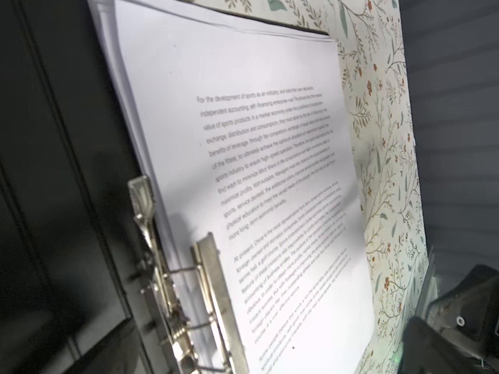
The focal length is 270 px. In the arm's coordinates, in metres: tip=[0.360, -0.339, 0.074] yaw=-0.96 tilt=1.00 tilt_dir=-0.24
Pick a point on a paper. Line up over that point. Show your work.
Paper: pixel (234, 102)
Going straight down, the gripper lands at: (180, 302)
Gap right in the picture ≈ 0.031 m
Gap up in the picture ≈ 0.102 m
Picture right, in the arm's axes = (cos(yaw), sin(yaw)) = (cos(-0.96), sin(-0.96)) = (0.574, -0.819)
Picture up, in the arm's axes = (-sin(yaw), cos(yaw)) = (0.819, 0.574)
Move = gap right × picture right + gap up × picture up = 0.031 × (0.574, -0.819) + 0.102 × (0.819, 0.574) = (0.101, 0.033) m
Goal = tip + move = (0.360, -0.339) + (0.101, 0.033) = (0.461, -0.306) m
Length of the move = √(0.101² + 0.033²) = 0.106 m
Lined up already (within 0.02 m)? 0.106 ≥ 0.02, so no
